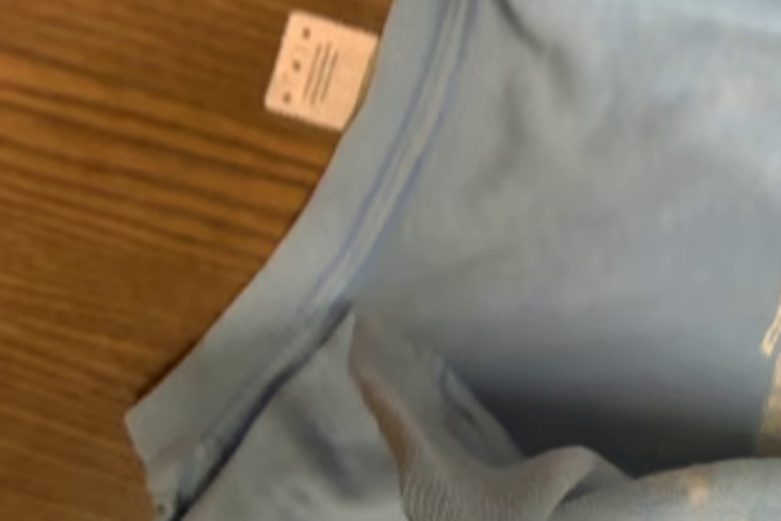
Input: How wide is the small tag at (324,48), for grasping purposes in mm? Return JSON.
Output: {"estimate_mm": 24}
Input: Camera-to-small tag at (324,48) range in mm? Return JSON.
Output: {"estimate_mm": 215}
